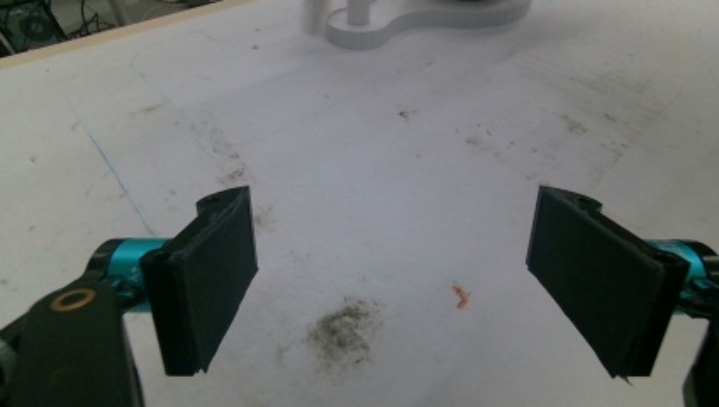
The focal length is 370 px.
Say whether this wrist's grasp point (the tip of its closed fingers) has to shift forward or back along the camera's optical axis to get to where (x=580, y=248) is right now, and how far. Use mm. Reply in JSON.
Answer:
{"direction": "back", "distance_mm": 28}

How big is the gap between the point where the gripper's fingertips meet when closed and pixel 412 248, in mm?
74

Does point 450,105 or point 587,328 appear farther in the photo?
point 450,105

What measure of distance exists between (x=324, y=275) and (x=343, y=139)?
0.329ft

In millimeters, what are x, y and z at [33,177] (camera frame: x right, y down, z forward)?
(-190, -15, 213)

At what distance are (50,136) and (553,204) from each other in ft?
0.96

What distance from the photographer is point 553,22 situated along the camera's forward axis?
0.37 m

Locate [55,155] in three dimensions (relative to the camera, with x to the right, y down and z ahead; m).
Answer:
(-0.189, -0.030, 0.226)

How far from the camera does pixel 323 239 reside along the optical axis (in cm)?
18.6

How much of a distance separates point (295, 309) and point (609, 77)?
0.31m

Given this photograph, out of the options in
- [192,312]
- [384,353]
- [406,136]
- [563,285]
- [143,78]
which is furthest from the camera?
[143,78]

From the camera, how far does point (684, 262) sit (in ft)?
0.22

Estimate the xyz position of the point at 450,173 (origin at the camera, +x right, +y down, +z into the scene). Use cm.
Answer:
(5.4, -1.8, 21.9)

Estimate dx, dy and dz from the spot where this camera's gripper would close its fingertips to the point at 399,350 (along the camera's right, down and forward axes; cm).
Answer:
(0.7, 5.3, 3.7)

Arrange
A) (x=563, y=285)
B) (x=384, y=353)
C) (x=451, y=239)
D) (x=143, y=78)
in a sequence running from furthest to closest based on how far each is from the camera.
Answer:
(x=143, y=78) → (x=451, y=239) → (x=384, y=353) → (x=563, y=285)

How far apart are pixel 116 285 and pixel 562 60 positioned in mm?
357

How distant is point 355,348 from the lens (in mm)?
150

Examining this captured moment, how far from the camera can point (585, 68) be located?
30.5 centimetres

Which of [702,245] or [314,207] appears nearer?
[702,245]

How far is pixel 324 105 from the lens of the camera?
264 mm

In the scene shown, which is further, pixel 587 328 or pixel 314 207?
pixel 314 207

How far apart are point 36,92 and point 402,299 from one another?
30.7cm

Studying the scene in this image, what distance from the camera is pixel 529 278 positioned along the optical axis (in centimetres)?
17.3

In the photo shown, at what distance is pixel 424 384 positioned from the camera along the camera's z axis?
0.14 m

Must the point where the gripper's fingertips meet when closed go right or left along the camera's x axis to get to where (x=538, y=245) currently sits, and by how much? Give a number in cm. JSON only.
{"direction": "right", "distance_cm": 4.1}

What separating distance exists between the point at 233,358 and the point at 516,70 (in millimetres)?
292

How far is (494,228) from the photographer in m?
0.19
